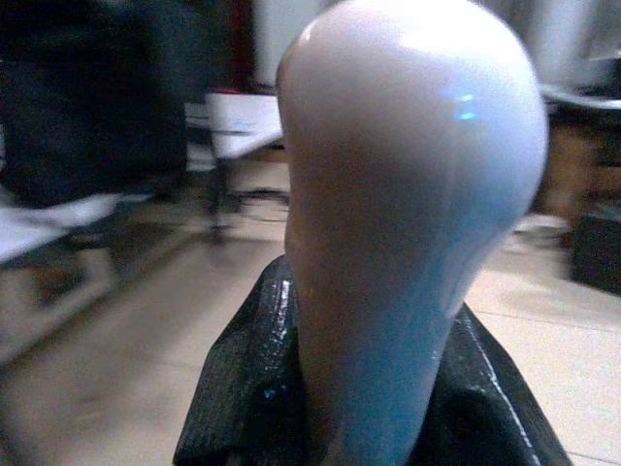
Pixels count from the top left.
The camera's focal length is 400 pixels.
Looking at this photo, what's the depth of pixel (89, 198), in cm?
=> 53.2 cm.
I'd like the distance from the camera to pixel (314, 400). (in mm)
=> 58 mm.
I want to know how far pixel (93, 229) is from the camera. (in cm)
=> 47.9 cm.
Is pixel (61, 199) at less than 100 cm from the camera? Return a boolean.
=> True
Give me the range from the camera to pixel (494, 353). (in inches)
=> 2.4 in.
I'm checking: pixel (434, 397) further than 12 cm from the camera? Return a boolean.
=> False
